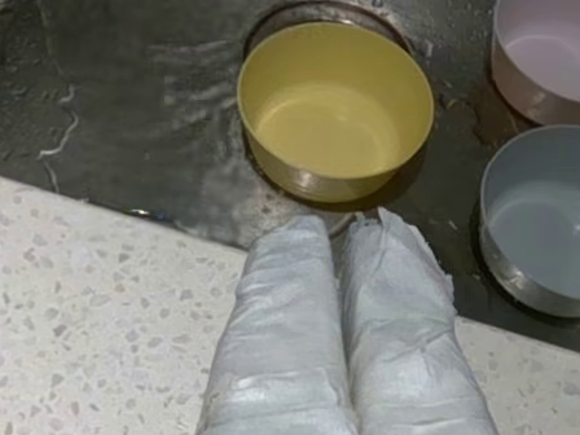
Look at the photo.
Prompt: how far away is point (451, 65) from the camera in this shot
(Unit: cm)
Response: Close to 61.6 centimeters.

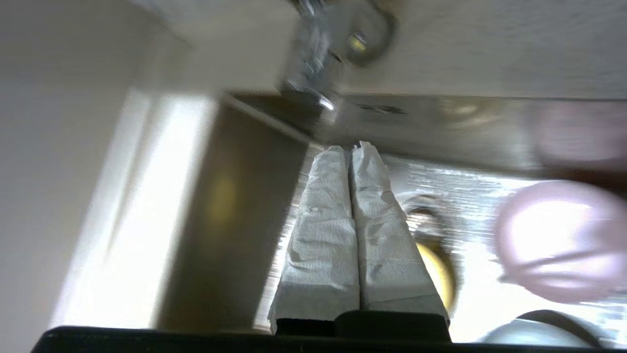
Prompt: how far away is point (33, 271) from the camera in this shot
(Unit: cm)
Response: Close to 54.7 centimeters.

